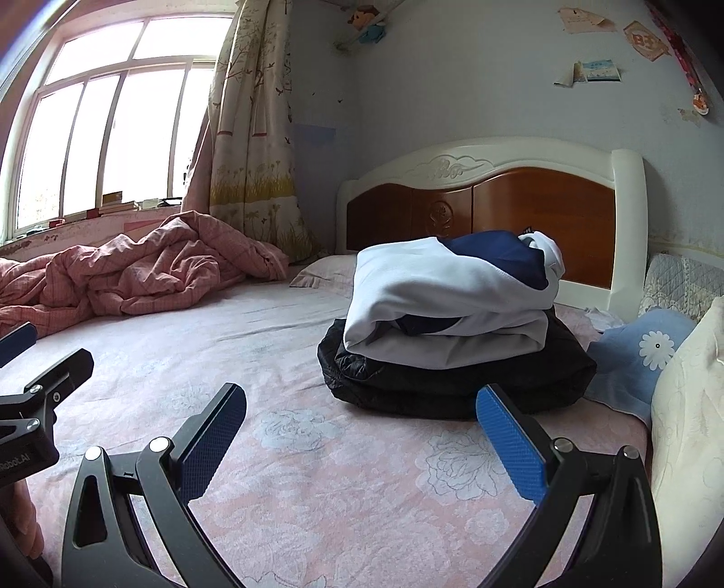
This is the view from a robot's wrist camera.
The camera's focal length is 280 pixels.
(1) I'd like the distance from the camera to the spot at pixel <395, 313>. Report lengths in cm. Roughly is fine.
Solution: 23
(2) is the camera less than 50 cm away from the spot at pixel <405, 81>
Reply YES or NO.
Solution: NO
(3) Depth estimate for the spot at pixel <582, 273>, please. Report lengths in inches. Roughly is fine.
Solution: 23
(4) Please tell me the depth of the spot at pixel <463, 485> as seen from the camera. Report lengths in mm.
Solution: 160
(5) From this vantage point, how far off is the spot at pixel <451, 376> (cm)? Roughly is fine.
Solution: 24
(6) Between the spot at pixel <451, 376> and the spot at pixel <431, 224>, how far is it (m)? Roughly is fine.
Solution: 0.90
